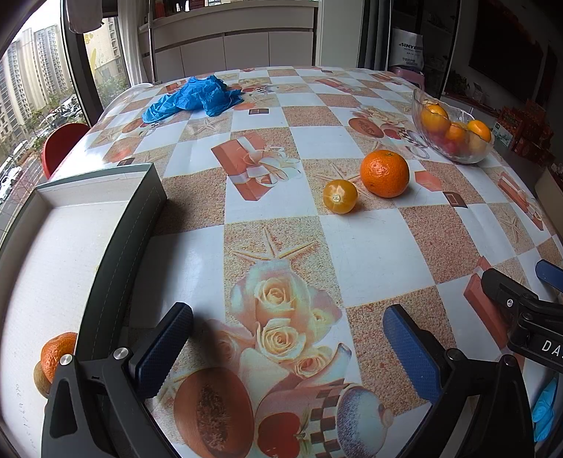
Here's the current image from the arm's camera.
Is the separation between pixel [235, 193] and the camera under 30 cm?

yes

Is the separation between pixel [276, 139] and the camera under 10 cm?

no

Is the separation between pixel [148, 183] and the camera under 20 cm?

yes

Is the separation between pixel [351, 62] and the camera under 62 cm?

no

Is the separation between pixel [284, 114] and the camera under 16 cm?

no

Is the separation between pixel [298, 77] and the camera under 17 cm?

no

